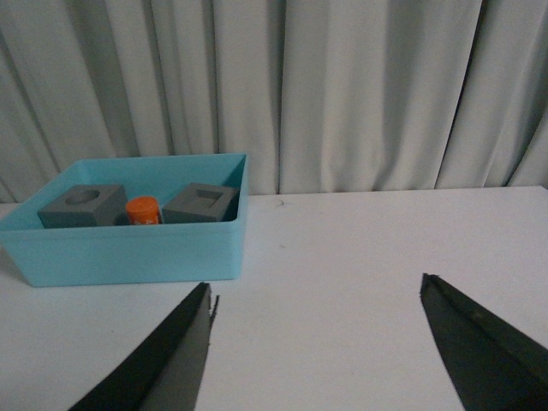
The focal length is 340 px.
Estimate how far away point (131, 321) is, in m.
0.42
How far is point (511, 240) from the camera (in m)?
0.55
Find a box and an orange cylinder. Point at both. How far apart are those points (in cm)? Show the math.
Box: at (194, 252), depth ≈ 45.2 cm
Orange cylinder: at (143, 209), depth ≈ 49.7 cm
Difference across the image ≈ 10.3 cm
Depth difference = 49.7 - 45.2 = 4.5 cm
Total distance = √(difference across the image² + depth difference²) = √(10.3² + 4.5²) = 11.2 cm
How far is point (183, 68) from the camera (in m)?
0.54
